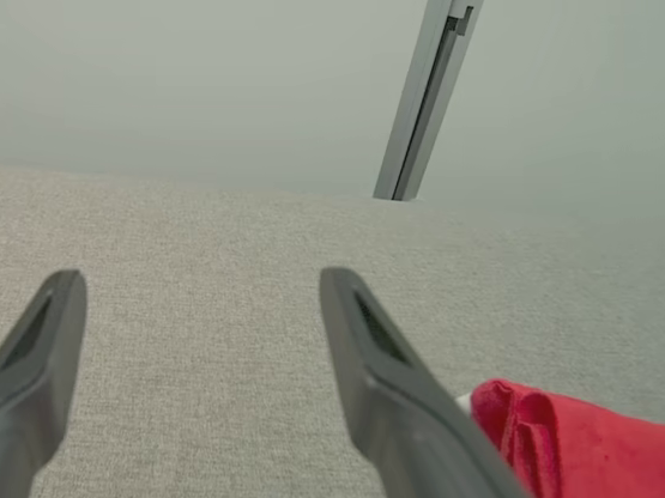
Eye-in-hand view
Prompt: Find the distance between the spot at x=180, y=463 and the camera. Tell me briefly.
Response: Measured from the camera, the spot at x=180, y=463 is 23.6cm away.

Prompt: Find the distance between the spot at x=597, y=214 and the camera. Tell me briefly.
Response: Measured from the camera, the spot at x=597, y=214 is 91.0cm away.

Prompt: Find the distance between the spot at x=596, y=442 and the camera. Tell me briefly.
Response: Measured from the camera, the spot at x=596, y=442 is 24.8cm away.

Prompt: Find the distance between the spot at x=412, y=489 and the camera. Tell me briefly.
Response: Measured from the camera, the spot at x=412, y=489 is 7.5cm away.

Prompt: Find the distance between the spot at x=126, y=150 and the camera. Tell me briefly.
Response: Measured from the camera, the spot at x=126, y=150 is 70.9cm away.

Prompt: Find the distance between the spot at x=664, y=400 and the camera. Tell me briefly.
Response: Measured from the camera, the spot at x=664, y=400 is 34.3cm away.

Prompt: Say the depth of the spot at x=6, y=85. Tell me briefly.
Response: The spot at x=6, y=85 appears at a camera distance of 63.2cm.

